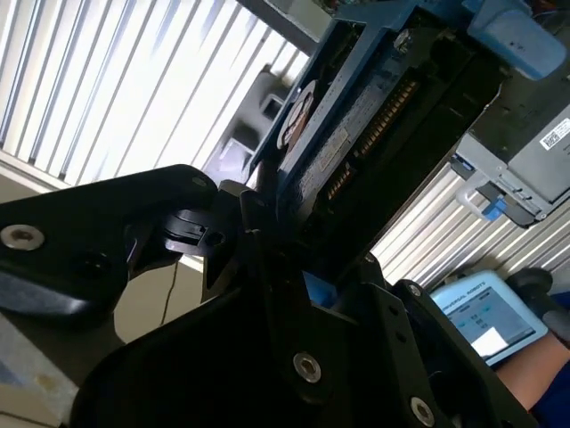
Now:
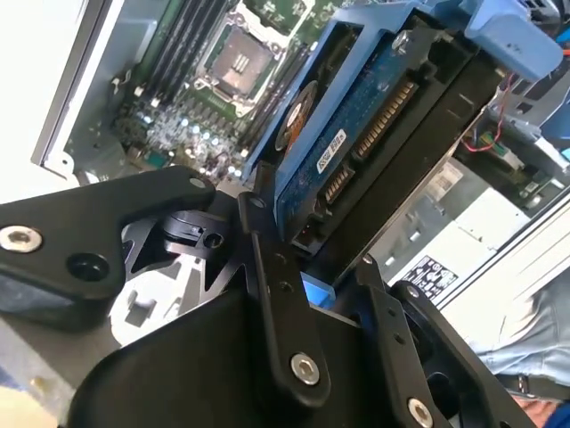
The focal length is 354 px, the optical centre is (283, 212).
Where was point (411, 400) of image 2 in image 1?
on the gripper
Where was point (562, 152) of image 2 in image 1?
out of view
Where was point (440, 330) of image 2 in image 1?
on the gripper
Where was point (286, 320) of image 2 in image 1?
on the gripper
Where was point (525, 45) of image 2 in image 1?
moved
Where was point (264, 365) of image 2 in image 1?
on the gripper
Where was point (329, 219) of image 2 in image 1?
moved
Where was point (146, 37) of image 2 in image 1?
out of view
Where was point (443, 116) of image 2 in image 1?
moved
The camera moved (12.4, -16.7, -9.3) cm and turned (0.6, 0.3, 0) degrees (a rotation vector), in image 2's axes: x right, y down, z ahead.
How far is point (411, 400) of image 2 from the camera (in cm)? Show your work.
Same point in image 1: it moves with the camera, so can't triangulate
Depth ≈ 7.0 cm
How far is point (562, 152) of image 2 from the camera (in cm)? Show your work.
Same point in image 1: out of view, so can't triangulate
Depth ≈ 31.3 cm
